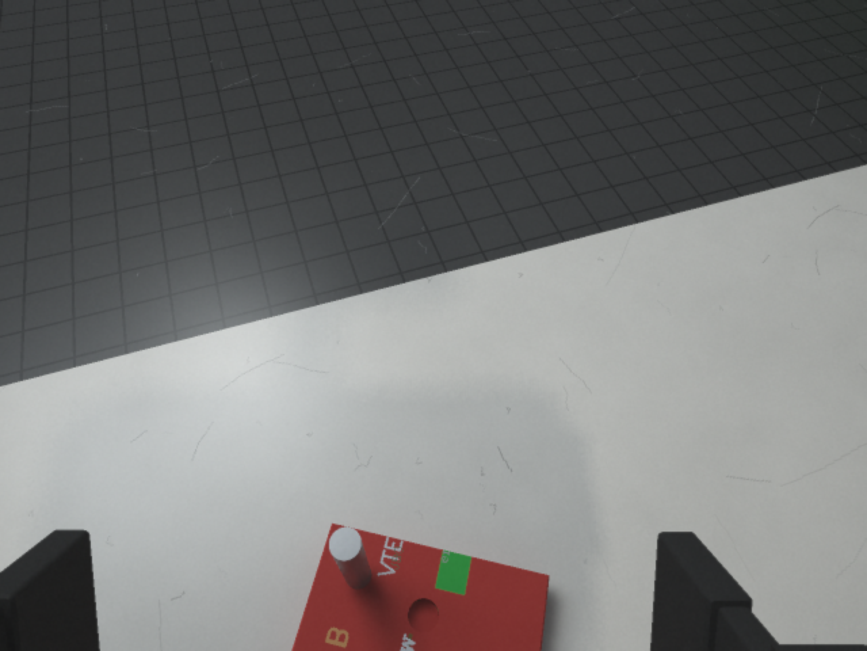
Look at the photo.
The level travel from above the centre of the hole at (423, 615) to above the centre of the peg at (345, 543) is 2.1 cm.
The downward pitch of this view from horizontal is 56°.
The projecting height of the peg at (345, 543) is 3.6 cm.
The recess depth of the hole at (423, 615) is 0.3 cm.
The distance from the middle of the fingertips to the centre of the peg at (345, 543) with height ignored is 1.7 cm.
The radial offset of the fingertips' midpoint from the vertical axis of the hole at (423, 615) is 1.0 cm.
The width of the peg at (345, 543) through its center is 0.7 cm.
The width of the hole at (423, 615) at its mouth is 0.8 cm.
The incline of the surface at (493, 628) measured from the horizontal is 0°.
